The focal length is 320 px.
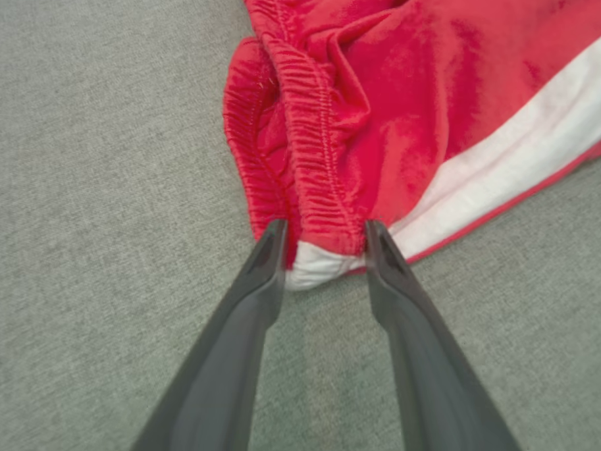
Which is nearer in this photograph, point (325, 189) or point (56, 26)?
point (325, 189)

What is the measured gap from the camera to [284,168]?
0.125 meters

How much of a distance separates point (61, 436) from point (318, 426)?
82 mm

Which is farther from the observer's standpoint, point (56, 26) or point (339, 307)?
point (56, 26)

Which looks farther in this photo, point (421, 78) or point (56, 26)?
point (56, 26)

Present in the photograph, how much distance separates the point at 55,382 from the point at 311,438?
86 mm

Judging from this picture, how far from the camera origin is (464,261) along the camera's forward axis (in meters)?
0.121

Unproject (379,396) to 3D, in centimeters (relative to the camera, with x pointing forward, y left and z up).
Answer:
(10.8, -2.7, -5.7)

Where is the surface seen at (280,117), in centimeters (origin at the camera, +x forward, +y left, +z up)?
(13.0, 0.8, 4.5)

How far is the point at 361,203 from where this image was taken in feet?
0.375

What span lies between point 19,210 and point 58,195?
0.65 inches

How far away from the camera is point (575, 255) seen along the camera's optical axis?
124 millimetres

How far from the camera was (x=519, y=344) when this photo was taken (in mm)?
114

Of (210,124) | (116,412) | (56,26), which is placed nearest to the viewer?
(116,412)

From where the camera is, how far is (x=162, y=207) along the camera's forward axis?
0.423 ft

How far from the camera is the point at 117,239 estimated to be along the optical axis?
12.5cm

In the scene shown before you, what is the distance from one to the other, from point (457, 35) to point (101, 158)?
0.498 ft

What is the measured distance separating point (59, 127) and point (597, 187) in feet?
0.804

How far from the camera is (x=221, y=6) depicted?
7.02 inches

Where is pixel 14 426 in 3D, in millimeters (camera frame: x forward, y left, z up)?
(104, 92, -65)

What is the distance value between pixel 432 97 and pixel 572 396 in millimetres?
121

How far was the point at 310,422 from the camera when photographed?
105 millimetres

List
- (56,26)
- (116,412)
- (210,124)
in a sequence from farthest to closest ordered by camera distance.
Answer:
1. (56,26)
2. (210,124)
3. (116,412)
